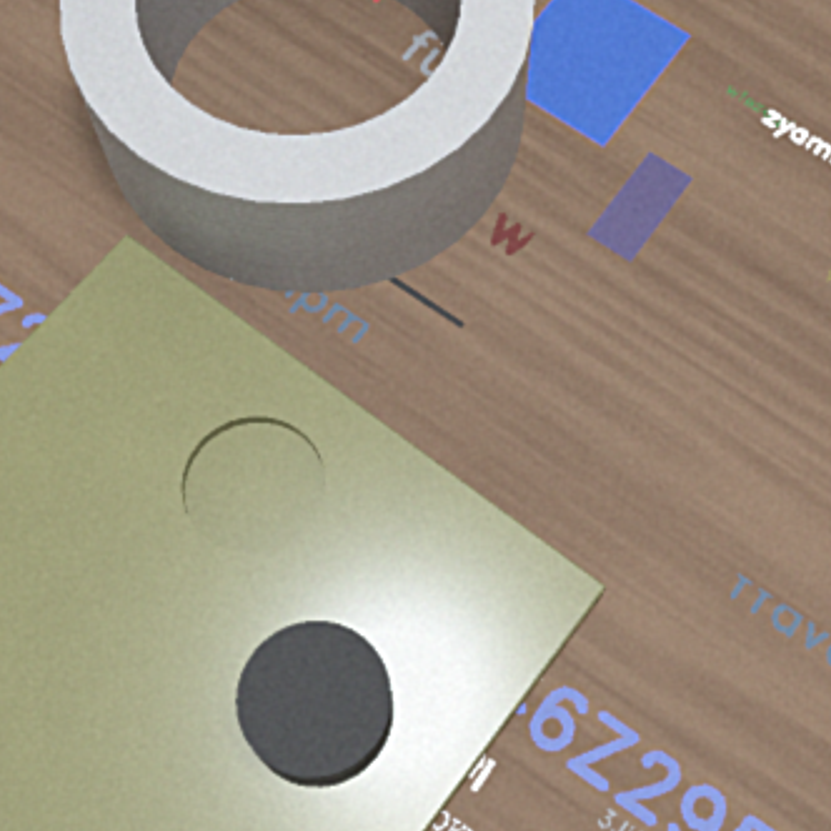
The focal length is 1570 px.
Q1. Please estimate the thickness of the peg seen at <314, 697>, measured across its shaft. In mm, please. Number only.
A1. 32

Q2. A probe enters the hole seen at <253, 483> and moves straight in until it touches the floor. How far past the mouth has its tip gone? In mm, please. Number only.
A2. 4

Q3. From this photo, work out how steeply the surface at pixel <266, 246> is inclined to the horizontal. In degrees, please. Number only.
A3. 90

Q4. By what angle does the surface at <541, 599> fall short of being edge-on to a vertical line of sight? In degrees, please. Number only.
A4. 90

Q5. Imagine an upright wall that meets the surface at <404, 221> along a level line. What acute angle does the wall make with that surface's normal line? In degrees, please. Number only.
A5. 90

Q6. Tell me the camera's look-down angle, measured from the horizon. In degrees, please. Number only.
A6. 70

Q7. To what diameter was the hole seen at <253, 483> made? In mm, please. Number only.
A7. 33

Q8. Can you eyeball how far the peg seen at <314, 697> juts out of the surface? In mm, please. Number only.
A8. 17

